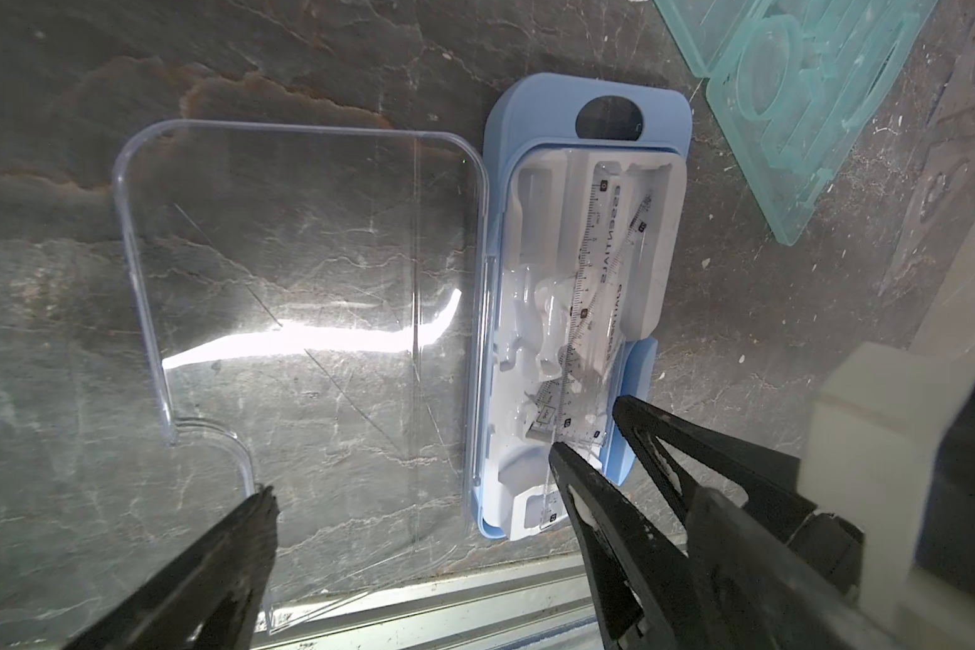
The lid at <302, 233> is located 4 in from the end effector's fingertips.
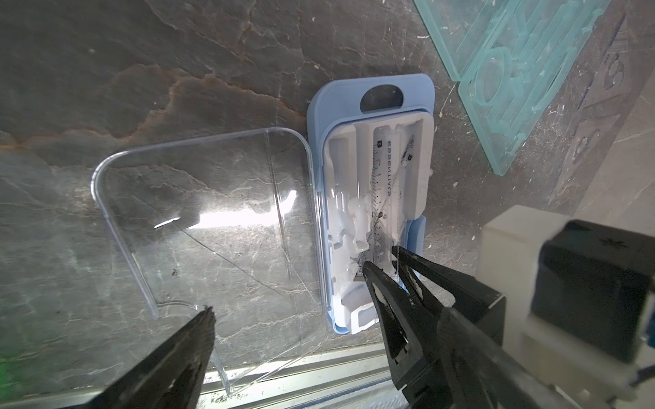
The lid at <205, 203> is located 3 in from the end effector's fingertips.
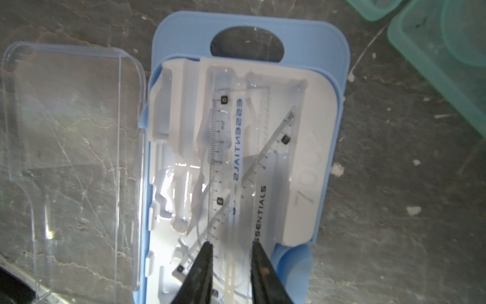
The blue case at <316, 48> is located 4 in from the end effector's fingertips.
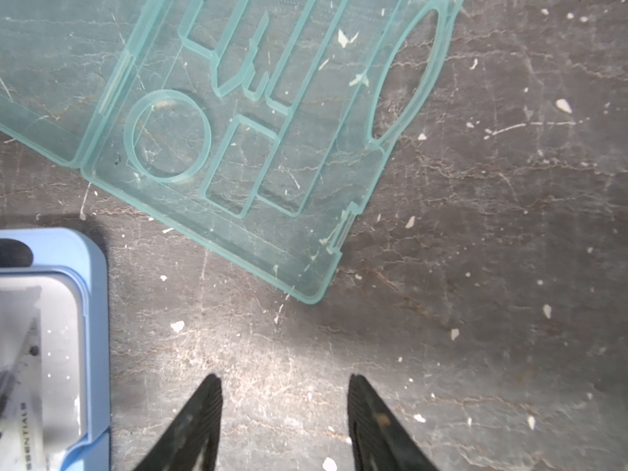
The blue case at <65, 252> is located 5 in from the end effector's fingertips.
